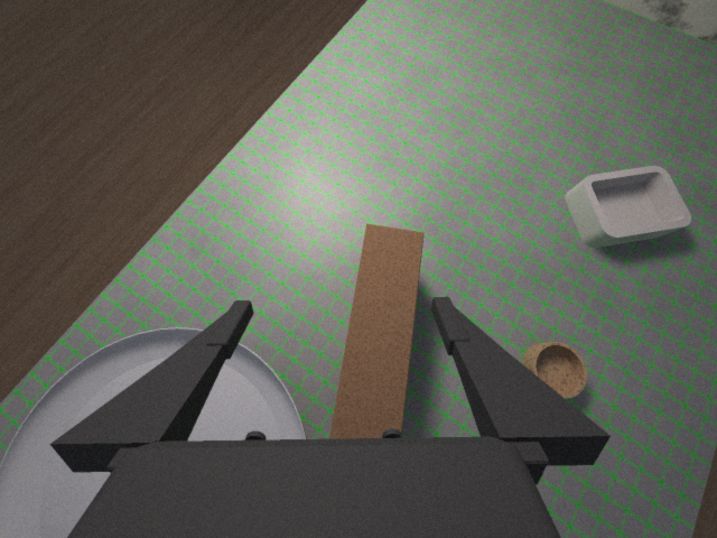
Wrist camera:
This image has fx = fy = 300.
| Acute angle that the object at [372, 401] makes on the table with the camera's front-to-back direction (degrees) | 9 |
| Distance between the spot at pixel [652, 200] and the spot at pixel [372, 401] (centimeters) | 37.0 |
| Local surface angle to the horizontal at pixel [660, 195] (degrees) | 90 |
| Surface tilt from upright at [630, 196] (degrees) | 90 |
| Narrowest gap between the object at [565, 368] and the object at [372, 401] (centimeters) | 11.7 |
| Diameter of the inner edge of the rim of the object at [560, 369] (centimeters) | 4.2 |
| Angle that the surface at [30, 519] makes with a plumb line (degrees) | 73 |
